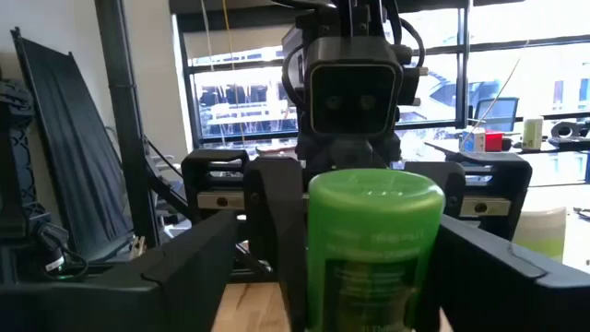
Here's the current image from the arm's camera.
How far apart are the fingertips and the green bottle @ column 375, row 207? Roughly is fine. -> About 4 cm from the green bottle @ column 375, row 207.
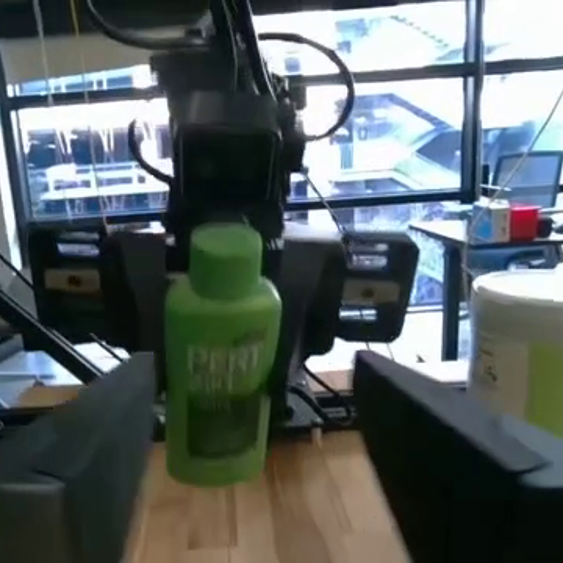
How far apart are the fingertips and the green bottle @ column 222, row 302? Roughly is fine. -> About 5 cm from the green bottle @ column 222, row 302.
